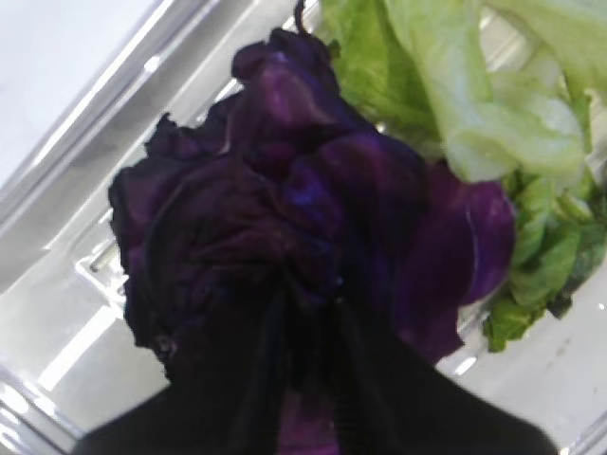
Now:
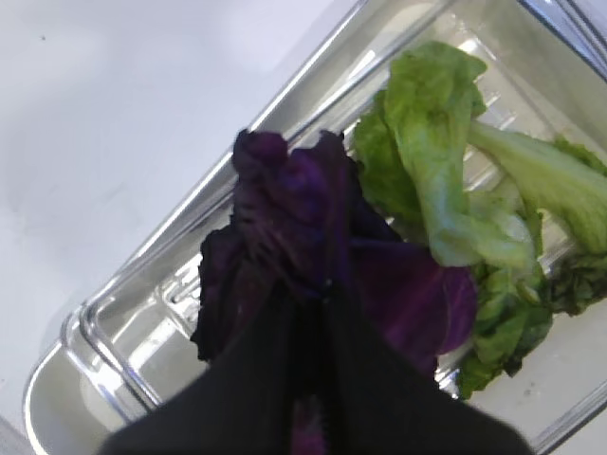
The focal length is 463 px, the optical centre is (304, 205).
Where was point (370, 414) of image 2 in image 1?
on the gripper
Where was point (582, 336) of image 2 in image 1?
out of view
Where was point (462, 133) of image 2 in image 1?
out of view
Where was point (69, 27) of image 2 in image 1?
out of view
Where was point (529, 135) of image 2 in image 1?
out of view
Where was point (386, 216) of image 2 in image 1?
[376, 121]
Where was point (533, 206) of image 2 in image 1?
[579, 85]
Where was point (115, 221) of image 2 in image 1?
out of view
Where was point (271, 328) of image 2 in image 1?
on the gripper
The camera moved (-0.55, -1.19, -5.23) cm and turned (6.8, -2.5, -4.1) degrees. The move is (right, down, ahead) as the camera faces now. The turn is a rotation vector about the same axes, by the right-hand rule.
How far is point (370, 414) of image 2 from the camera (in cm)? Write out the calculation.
Match in image 1: it moves with the camera, so can't triangulate
Estimated depth ≈ 6.1 cm
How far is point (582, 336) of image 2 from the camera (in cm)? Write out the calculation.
Match in image 1: out of view, so can't triangulate
Estimated depth ≈ 19.6 cm
